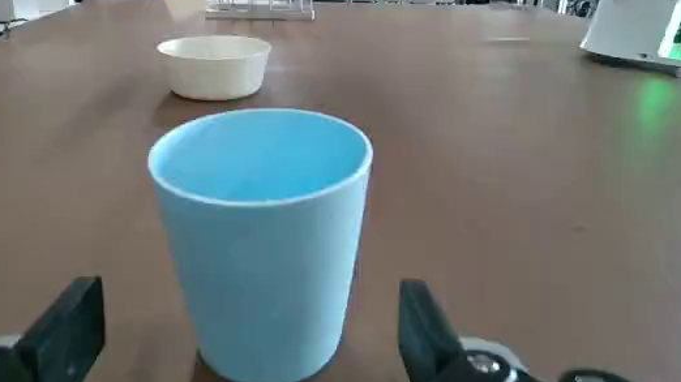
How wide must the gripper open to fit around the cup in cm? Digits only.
6.7

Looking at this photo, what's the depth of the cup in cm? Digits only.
15.5

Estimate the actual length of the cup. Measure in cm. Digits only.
10.5

